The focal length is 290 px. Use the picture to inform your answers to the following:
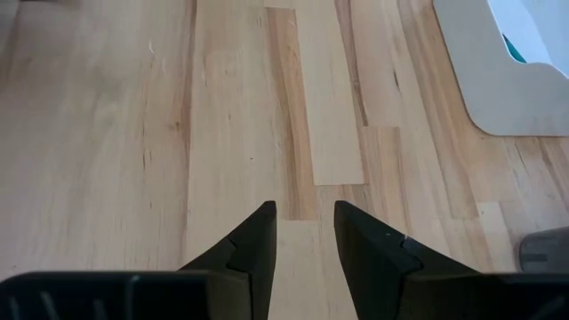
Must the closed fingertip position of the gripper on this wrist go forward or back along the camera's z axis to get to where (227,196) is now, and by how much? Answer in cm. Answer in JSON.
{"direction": "forward", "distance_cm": 9.8}

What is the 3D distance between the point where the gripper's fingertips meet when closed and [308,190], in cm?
11.0

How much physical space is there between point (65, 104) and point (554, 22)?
47.9 cm

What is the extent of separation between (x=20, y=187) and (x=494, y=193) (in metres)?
0.358

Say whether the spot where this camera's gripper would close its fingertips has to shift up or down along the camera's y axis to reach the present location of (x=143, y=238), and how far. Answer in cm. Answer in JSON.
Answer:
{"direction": "down", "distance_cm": 3.2}

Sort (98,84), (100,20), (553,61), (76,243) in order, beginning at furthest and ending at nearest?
(553,61), (100,20), (98,84), (76,243)

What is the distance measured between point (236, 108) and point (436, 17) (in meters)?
0.246

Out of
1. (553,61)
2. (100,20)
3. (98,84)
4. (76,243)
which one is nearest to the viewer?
(76,243)

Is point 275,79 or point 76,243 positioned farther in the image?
point 275,79

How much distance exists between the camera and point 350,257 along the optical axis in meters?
0.090

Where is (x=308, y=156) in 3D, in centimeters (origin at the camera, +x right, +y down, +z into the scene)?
(1.9, -0.4, 22.9)

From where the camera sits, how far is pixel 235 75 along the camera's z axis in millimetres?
244

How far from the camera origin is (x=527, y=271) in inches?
8.69

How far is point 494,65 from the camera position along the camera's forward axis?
234 millimetres

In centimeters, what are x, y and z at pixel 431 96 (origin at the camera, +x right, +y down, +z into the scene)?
(14.0, -6.1, 27.1)

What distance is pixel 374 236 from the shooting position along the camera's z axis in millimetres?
77

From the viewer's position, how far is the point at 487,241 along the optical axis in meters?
0.229

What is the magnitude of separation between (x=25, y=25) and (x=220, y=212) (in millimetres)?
218

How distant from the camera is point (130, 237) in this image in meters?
0.187

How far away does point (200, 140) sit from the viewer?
0.219 metres

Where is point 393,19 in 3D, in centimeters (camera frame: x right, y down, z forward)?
(11.5, -14.8, 29.9)

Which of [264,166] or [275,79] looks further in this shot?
[275,79]

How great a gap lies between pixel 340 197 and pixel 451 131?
0.128 meters

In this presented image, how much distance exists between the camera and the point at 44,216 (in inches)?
7.22

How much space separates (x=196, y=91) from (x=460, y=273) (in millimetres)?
219

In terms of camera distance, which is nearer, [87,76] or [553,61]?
[87,76]

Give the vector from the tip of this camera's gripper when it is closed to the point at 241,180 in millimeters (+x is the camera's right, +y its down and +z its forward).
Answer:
(-41, -5, 104)
